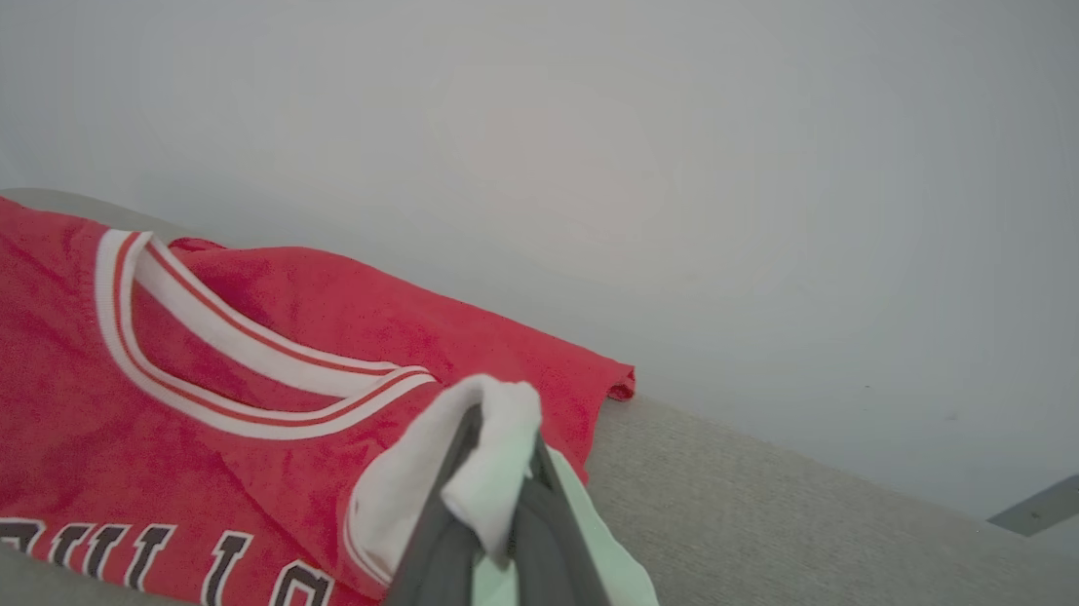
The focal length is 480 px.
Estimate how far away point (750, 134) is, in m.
0.279
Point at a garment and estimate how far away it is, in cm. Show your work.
Location: (158, 439)
Endpoints: (177, 598), (253, 249)
Size in pixels = √((253 - 177)² + (598 - 249)²) = 357 px
Real size ≈ 20.4 cm
Distance from the camera = focal length × real size / size in pixels = 480 × 20.4 / 357 = 27.4 cm
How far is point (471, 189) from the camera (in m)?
0.359
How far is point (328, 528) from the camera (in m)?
0.231
